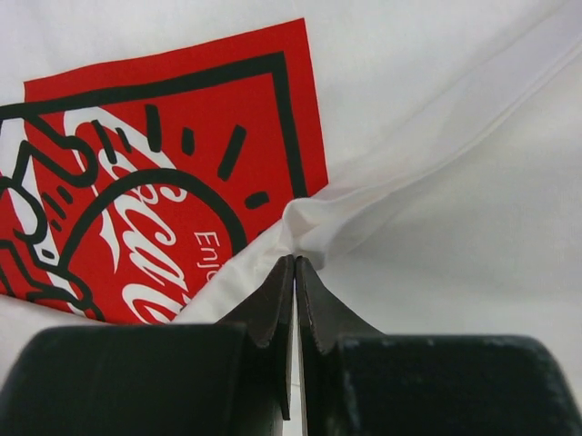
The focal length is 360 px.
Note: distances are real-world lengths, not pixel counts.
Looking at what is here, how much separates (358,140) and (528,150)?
0.06 metres

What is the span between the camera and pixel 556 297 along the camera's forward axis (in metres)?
0.14

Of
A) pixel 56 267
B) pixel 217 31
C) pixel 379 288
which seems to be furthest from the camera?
pixel 56 267

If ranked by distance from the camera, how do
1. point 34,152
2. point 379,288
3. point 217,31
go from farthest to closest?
point 34,152 → point 379,288 → point 217,31

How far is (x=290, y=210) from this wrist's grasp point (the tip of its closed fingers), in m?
0.02

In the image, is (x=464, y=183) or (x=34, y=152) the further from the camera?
(x=34, y=152)

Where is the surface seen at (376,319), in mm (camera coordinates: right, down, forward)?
(37, 45, 169)

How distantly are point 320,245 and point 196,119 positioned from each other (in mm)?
78

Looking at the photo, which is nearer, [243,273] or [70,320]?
[243,273]

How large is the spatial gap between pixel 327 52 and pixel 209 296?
0.421 ft

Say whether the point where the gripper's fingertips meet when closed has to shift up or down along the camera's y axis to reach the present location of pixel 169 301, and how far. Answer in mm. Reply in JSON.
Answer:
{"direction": "down", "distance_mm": 27}

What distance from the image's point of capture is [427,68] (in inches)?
4.88

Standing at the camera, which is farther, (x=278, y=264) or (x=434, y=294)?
(x=434, y=294)

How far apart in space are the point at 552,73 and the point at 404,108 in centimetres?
4.6

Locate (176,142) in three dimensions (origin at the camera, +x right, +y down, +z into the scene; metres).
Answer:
(-0.056, -0.038, 0.164)

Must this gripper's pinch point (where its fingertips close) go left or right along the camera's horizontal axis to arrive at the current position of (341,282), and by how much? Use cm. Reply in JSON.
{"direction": "right", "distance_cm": 2.1}

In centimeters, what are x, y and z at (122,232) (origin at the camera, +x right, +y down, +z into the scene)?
(-9.7, 0.5, 19.7)

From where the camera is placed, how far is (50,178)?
198 mm

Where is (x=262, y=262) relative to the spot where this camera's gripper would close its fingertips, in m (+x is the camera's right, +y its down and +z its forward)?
(-0.015, 0.000, 0.017)

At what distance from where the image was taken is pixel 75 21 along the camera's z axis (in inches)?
6.20

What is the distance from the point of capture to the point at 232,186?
16.4cm

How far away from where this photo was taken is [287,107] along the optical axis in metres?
0.14

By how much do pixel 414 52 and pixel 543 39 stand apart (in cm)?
3.9

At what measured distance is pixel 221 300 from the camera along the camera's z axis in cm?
18.4

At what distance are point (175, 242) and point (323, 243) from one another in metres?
0.08

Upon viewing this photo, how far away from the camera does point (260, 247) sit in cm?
16.6

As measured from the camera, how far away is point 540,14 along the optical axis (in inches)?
4.31
